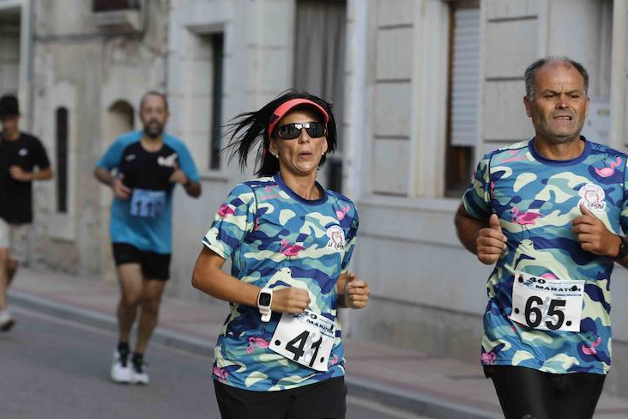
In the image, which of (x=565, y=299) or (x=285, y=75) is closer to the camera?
(x=565, y=299)

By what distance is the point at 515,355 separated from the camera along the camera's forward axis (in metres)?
6.54

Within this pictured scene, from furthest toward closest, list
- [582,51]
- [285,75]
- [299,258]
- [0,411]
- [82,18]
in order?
1. [82,18]
2. [285,75]
3. [582,51]
4. [0,411]
5. [299,258]

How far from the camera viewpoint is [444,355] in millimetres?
16818

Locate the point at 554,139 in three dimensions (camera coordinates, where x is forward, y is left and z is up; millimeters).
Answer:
(6538, -744, 216)

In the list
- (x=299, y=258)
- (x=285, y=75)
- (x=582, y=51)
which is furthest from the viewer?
(x=285, y=75)

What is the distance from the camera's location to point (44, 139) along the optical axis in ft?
92.6

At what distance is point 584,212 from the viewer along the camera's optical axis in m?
6.50

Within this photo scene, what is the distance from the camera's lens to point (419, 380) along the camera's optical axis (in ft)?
48.4

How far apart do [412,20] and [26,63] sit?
12.1 meters

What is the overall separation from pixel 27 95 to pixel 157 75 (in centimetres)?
498

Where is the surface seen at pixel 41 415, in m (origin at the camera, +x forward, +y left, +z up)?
(12.23, 1.59, -1.20)

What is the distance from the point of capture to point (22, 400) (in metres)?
12.9

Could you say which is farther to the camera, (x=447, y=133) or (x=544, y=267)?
(x=447, y=133)

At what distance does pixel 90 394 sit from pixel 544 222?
7.35 metres

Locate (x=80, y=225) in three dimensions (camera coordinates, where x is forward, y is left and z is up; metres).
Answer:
(26.84, 2.99, -0.20)

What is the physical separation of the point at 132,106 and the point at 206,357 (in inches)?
361

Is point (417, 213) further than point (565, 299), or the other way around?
point (417, 213)

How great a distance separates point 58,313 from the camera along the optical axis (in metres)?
20.7

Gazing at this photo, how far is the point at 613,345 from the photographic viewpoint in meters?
14.6

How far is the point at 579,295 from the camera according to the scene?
21.4 feet

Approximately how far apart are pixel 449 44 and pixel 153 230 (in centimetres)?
456

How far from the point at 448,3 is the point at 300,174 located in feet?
37.9
